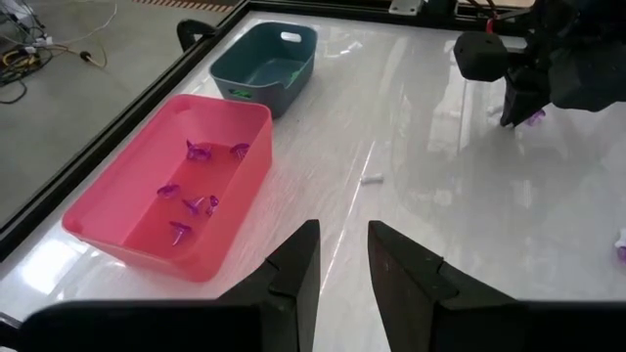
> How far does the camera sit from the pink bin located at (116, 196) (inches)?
The pink bin located at (116, 196) sits about 11.9 in away.
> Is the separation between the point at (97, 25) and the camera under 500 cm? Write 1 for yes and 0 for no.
1
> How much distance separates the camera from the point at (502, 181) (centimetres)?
It's roughly 33.7 cm from the lens.
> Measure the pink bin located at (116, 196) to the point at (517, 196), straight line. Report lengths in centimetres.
Looks like 40.1 cm.
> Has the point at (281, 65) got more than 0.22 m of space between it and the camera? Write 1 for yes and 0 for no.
1
